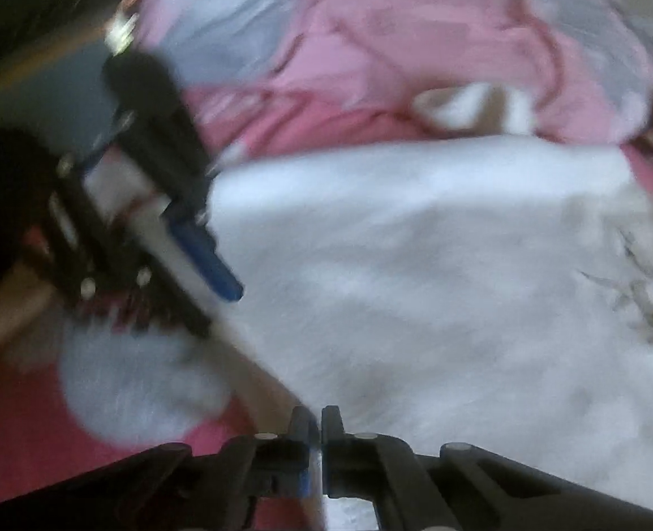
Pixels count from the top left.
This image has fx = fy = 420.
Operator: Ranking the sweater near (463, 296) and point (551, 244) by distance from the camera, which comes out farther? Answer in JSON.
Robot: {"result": "point (551, 244)"}
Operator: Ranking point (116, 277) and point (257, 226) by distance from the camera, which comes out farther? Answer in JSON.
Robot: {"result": "point (257, 226)"}
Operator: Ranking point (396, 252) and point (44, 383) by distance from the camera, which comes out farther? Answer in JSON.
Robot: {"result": "point (396, 252)"}
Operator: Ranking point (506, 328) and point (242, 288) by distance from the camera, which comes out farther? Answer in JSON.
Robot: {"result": "point (506, 328)"}
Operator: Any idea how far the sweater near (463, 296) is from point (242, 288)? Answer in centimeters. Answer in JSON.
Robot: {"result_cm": 15.4}
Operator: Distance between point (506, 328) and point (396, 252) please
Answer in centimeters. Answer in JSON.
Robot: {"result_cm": 9.2}
